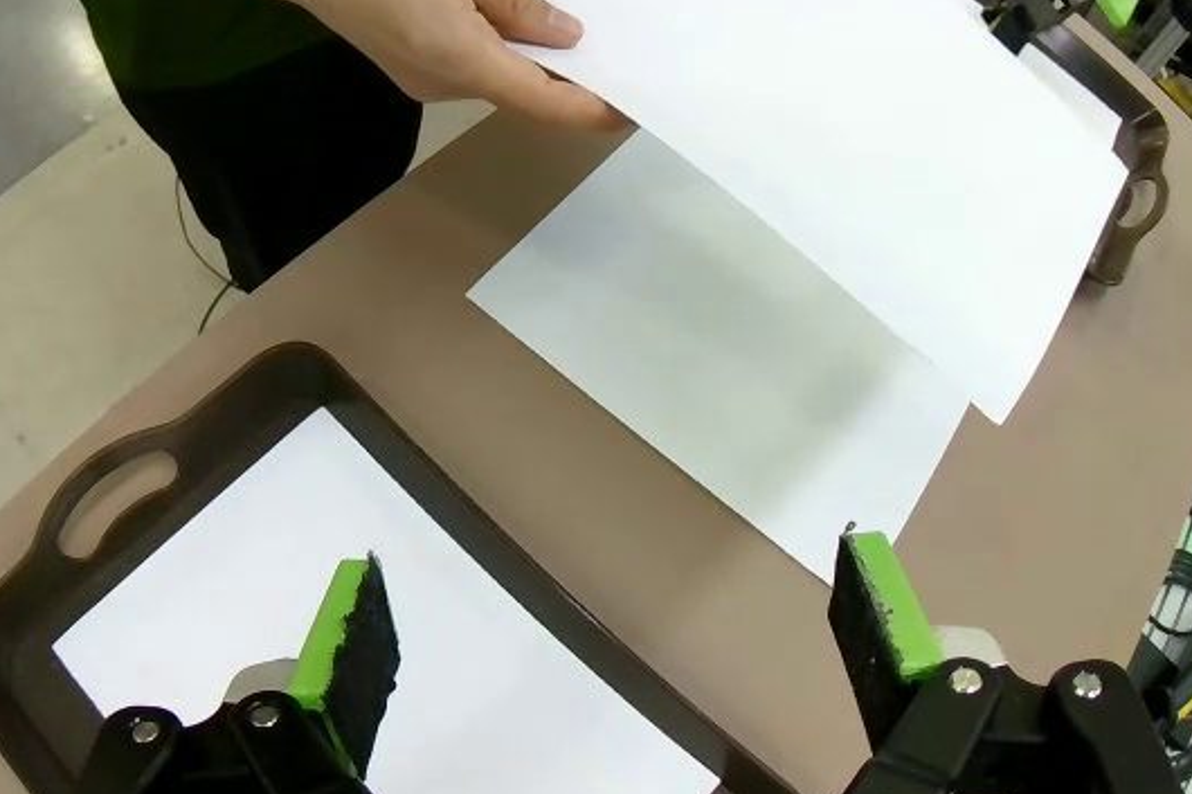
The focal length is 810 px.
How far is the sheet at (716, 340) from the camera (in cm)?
51.5
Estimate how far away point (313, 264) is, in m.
0.477
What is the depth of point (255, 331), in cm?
45.2
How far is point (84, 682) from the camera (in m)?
0.343
